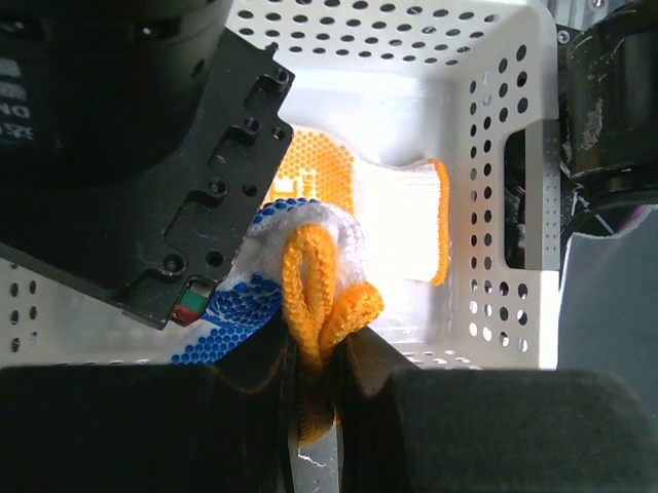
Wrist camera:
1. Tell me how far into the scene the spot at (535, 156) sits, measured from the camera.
212 millimeters
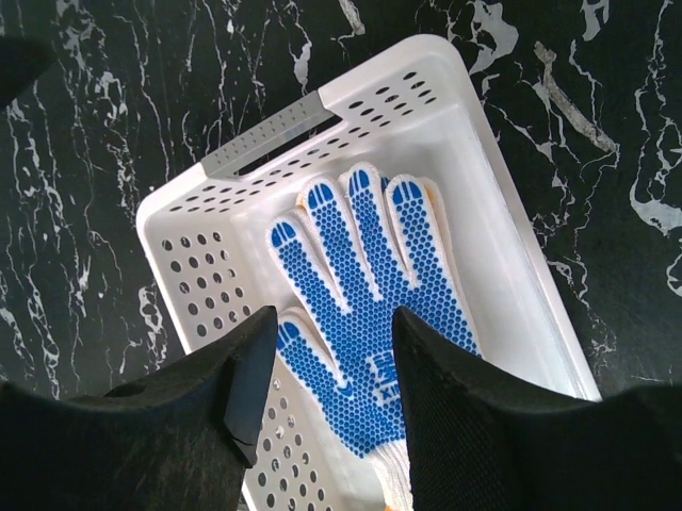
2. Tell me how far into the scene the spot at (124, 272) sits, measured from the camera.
386 millimeters
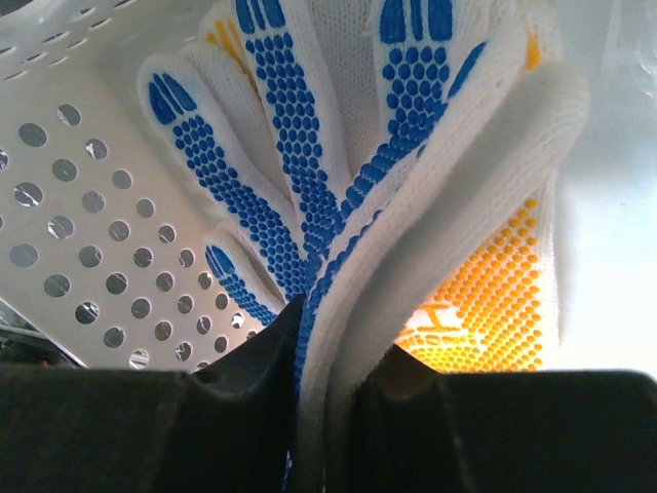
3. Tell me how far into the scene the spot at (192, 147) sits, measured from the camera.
143 millimeters
